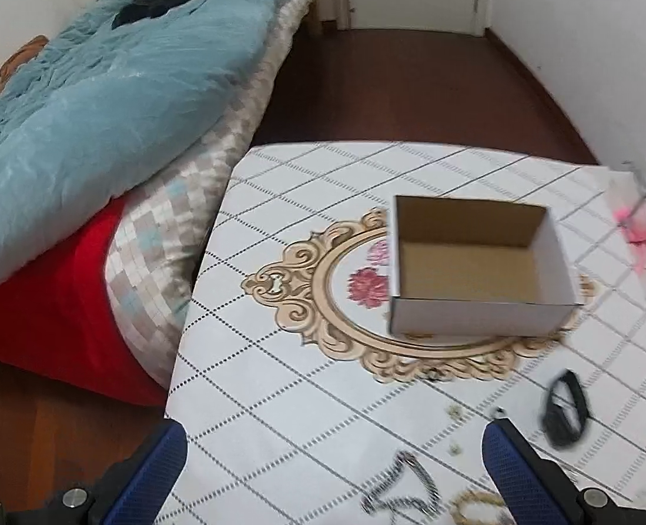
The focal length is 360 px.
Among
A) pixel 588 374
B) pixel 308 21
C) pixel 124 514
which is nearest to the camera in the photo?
pixel 124 514

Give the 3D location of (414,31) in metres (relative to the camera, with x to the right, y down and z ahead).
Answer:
(0.548, -1.474, 1.882)

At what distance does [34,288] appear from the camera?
1.235 ft

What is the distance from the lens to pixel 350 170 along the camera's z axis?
1.566ft

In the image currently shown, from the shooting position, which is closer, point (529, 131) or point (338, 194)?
point (338, 194)

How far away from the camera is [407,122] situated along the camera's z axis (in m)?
1.263

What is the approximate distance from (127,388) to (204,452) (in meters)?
0.273

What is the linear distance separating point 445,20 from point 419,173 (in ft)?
6.748

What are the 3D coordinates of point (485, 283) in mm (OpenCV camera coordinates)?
(173, 18, 359)

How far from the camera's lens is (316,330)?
1.150 ft

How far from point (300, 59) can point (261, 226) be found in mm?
1622

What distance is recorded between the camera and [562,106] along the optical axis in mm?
1186

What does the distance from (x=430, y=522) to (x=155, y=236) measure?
0.435 metres

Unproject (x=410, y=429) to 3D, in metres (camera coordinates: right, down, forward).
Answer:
(0.077, 0.145, 0.286)

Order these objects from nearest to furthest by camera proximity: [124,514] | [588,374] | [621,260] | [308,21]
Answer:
[124,514] → [588,374] → [621,260] → [308,21]

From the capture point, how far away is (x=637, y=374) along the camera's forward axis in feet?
0.905

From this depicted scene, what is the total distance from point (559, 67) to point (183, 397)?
5.590 feet

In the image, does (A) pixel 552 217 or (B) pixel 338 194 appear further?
(B) pixel 338 194

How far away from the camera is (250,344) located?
349 mm

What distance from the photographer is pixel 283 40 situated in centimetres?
89.7

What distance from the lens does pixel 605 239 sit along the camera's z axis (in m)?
0.382

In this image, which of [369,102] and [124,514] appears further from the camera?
[369,102]

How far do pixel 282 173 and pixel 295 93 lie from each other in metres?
1.150
